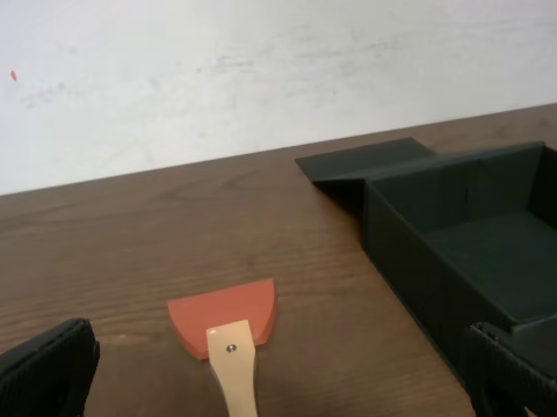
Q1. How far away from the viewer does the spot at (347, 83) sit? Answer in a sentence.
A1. Looking through the camera, the spot at (347, 83) is about 57.6 cm away.

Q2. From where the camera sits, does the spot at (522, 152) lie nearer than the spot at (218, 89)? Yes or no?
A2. Yes

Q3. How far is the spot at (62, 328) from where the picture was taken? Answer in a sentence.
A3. The depth of the spot at (62, 328) is 8.4 cm.

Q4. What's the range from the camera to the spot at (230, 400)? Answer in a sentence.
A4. The distance between the lens and the spot at (230, 400) is 24.4 cm.

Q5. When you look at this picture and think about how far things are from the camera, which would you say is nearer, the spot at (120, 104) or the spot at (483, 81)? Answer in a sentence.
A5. Of the spot at (120, 104) and the spot at (483, 81), the shallower in depth is the spot at (120, 104).

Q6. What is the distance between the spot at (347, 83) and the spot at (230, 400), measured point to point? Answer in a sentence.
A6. The direct distance between the spot at (347, 83) and the spot at (230, 400) works out to 47.8 cm.

